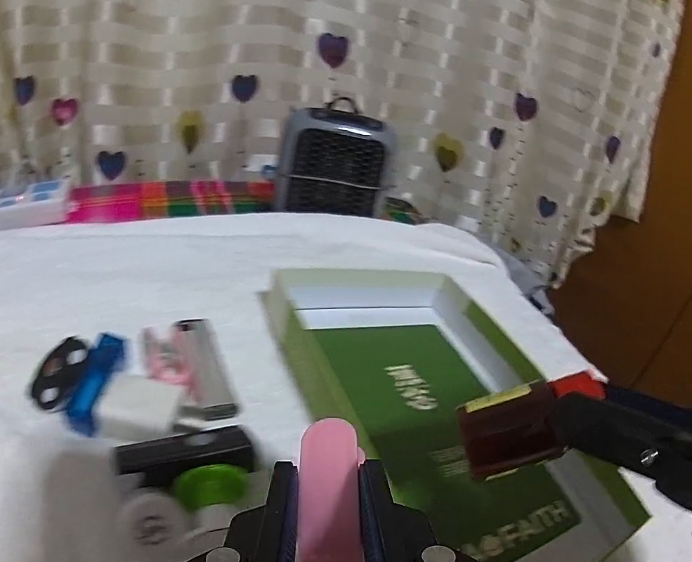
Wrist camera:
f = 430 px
In terms of depth, which comes first from the camera: point (568, 152) or point (495, 461)? Tell me briefly.
=> Comparing point (568, 152) with point (495, 461), the nearer to the camera is point (495, 461).
Checking: how far is point (65, 196) from my camera right now? Tell me briefly.
=> The distance from the camera to point (65, 196) is 15.3 in.
What's the camera depth reading for point (277, 388)? Tell me briefly.
=> Measured from the camera, point (277, 388) is 9.5 in away.
Depth estimate for point (548, 43), please. Tell me briefly.
=> Seen from the camera, point (548, 43) lies at a depth of 29.8 in.
Point (341, 42) and point (94, 53): which of them is farther from the lens? Tell me briefly.
=> Of point (341, 42) and point (94, 53), the more distant from the viewpoint is point (341, 42).
